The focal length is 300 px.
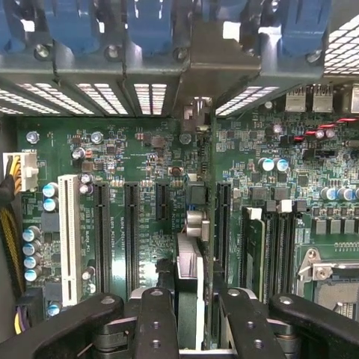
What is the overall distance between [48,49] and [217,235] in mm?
155

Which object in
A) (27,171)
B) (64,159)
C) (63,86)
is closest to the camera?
(63,86)

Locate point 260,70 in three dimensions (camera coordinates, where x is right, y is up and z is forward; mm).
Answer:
(24, 33, 89)

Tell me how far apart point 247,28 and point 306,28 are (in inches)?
0.70

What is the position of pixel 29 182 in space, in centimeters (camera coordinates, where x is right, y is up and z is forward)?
(-9.3, -0.2, 17.9)

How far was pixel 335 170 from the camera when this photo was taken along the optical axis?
210 millimetres

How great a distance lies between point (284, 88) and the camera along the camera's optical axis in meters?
0.108

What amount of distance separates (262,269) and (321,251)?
60 millimetres

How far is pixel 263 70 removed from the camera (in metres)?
0.092

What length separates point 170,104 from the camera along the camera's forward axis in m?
0.148

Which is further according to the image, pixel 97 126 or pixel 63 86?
pixel 97 126

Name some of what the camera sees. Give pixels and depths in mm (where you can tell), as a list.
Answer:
- green motherboard (293, 186): 208 mm
- thin green edge-on gpu card (189, 280)

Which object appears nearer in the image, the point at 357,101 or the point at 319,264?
the point at 357,101

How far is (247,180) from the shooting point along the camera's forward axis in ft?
0.673

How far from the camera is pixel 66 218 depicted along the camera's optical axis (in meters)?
0.185

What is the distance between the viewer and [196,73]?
9.1 centimetres

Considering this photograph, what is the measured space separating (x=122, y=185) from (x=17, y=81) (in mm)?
110

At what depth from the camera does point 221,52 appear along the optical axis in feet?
0.283
